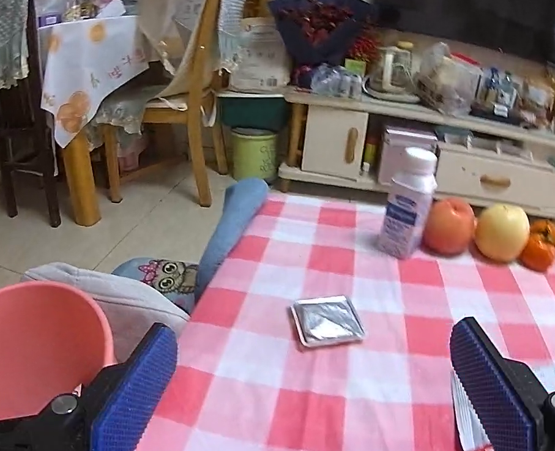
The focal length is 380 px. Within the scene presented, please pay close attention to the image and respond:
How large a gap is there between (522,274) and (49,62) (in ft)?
4.437

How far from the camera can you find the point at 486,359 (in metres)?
0.081

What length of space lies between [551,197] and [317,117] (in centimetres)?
112.0

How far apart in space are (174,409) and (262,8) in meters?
1.731

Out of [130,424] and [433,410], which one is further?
[433,410]

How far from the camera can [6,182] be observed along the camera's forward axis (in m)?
1.340

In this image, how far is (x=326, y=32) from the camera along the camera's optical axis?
1337 mm

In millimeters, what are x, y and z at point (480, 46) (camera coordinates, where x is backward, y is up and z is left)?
(-1385, 821, -907)

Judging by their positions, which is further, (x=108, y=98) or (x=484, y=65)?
(x=484, y=65)

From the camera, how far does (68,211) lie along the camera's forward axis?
144.6cm

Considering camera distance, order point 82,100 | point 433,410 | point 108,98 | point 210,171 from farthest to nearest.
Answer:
point 210,171 → point 108,98 → point 82,100 → point 433,410

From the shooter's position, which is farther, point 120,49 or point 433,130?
point 433,130

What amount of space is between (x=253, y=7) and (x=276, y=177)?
0.829m

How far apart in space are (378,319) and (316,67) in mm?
1302

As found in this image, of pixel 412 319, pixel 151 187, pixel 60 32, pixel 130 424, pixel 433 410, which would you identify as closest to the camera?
pixel 130 424

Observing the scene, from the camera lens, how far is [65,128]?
1.137m

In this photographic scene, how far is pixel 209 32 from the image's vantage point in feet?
3.886

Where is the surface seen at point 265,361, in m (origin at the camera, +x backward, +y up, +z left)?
(-0.314, -0.119, 0.012)

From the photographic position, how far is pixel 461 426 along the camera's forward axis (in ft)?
0.789

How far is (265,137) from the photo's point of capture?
5.242 feet

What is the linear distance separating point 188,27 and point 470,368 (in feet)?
4.565

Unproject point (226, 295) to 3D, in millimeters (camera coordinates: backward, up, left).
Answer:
(-390, -73, 54)

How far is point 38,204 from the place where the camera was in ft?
4.873
